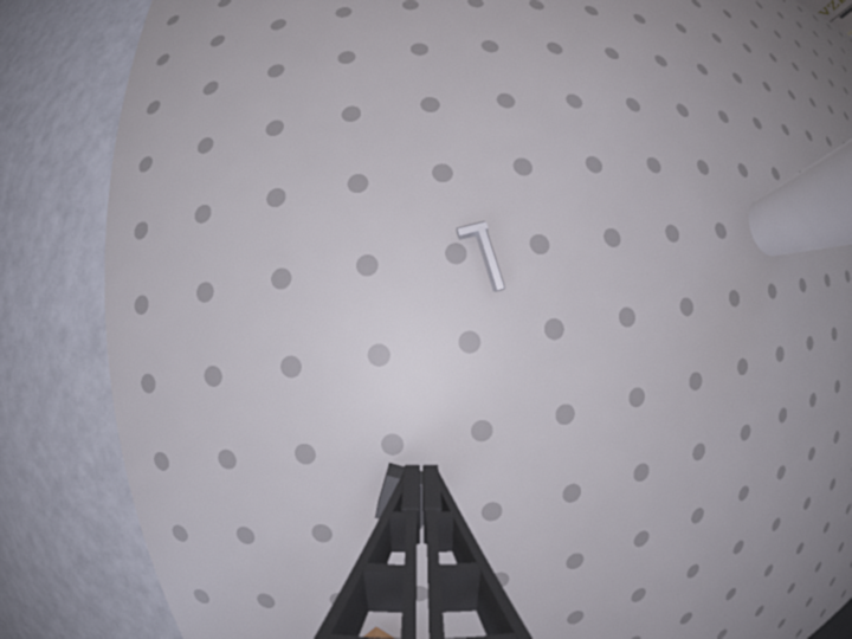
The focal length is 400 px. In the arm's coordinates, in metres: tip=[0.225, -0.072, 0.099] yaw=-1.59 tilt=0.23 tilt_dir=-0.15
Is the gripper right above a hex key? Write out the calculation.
Hex key: at (485, 251)
Spot straight below the gripper: (416, 435)
Error right in the image ≈ 0.037 m
Error up in the image ≈ 0.098 m
Image right, in the arm's axes = (cos(yaw), sin(yaw)) = (cos(-1.59), sin(-1.59)) = (-0.019, -1.000)
Image up, in the arm's axes = (-sin(yaw), cos(yaw)) = (1.000, -0.019)
Move = error right · image right + error up · image up = 0.037 · (-0.019, -1.000) + 0.098 · (1.000, -0.019) = (0.097, -0.039) m
New position = tip + move = (0.225, -0.072) + (0.097, -0.039) = (0.322, -0.111) m
Length of the move = √(0.097² + (-0.039)²) = 0.105 m
Lined up (within 0.02 m)? 0.105 ≥ 0.02, so no
